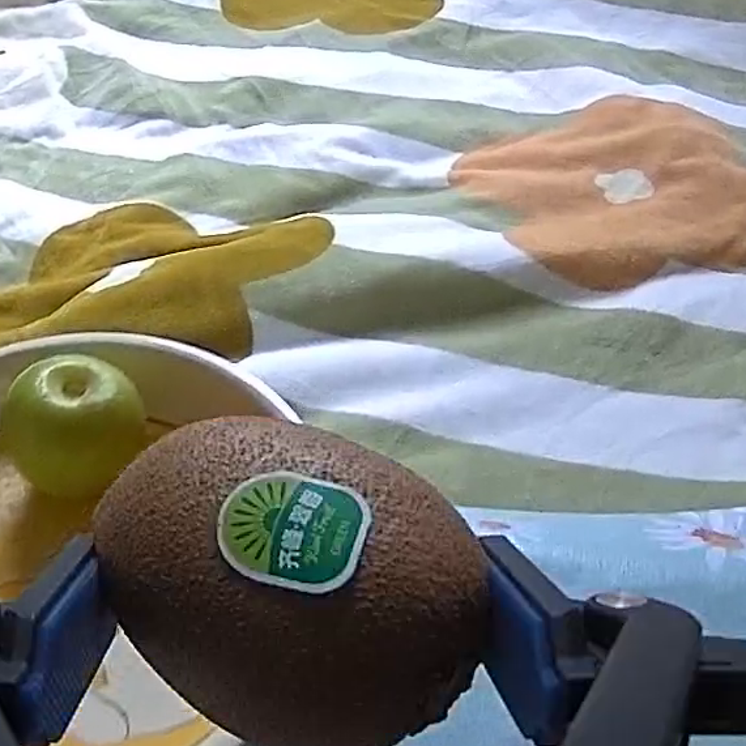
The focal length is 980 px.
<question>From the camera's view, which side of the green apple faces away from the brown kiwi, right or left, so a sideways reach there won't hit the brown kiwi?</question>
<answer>left</answer>
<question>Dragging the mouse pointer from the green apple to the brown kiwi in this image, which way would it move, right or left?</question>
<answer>right</answer>
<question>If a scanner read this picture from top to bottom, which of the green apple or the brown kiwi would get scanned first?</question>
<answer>the green apple</answer>
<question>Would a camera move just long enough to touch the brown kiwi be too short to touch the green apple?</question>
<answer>yes</answer>
